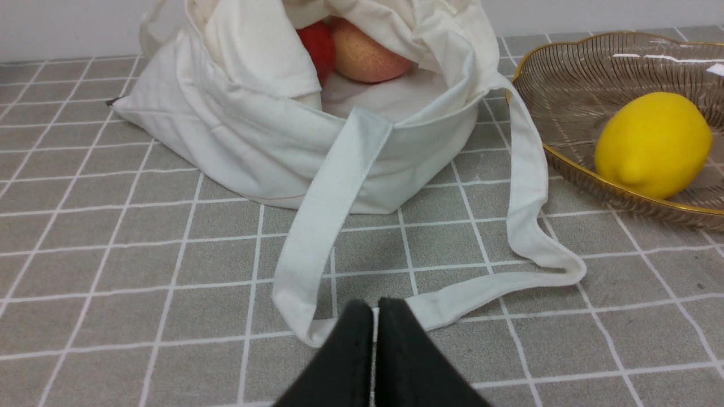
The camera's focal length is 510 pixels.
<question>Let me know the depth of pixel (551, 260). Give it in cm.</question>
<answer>29.7 centimeters.</answer>
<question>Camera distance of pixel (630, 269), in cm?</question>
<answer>30.0 centimeters.</answer>
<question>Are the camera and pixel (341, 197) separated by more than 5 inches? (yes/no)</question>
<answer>Yes.</answer>
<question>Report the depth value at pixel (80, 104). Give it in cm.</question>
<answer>46.1 centimeters.</answer>
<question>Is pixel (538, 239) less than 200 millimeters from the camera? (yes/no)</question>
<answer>No.</answer>
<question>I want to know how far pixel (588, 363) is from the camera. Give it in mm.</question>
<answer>256 millimeters.</answer>
